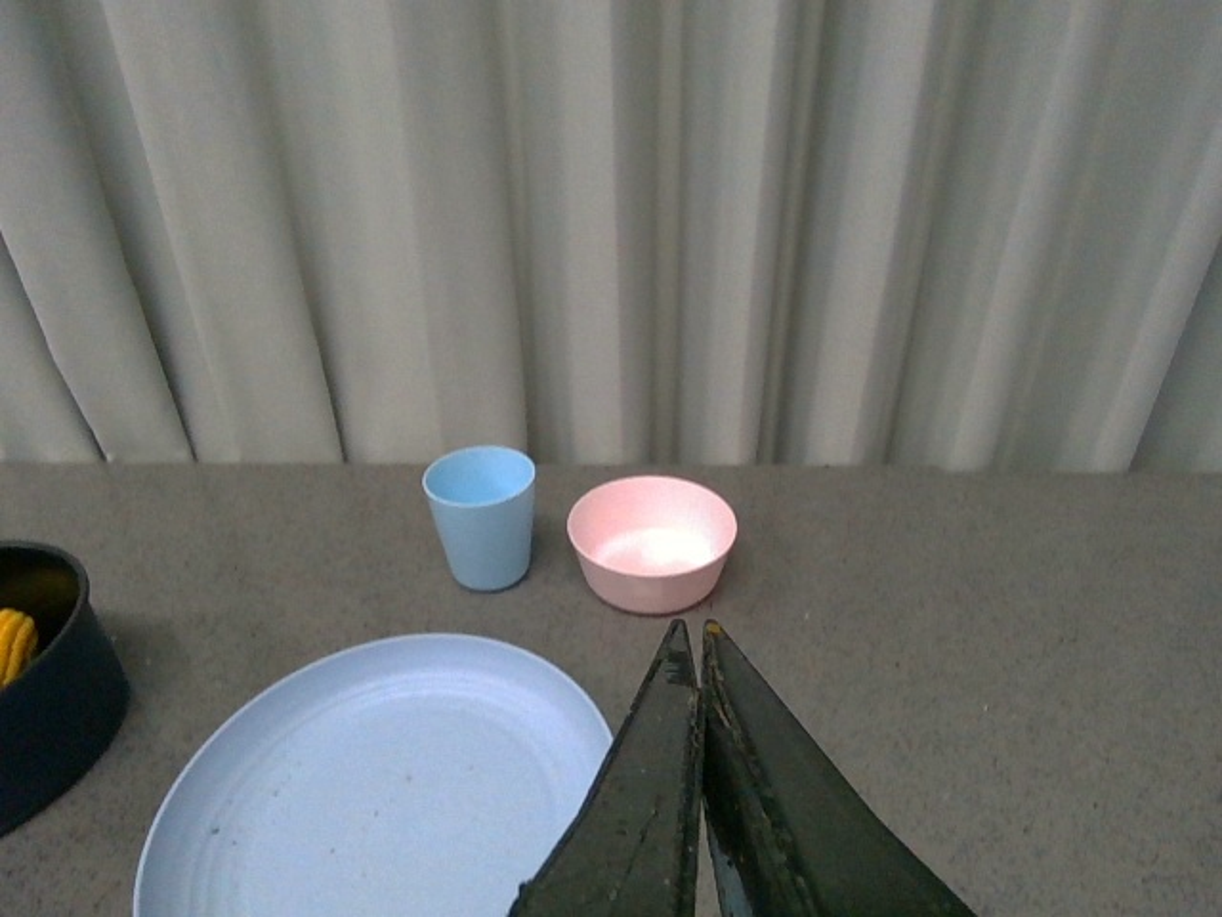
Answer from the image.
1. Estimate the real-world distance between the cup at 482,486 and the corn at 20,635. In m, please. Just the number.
0.30
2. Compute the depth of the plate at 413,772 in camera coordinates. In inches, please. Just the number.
16
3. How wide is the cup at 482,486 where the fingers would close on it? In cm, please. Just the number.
7
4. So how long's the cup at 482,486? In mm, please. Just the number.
105
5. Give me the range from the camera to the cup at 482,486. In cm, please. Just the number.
57
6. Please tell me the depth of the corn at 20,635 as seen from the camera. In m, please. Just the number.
0.46
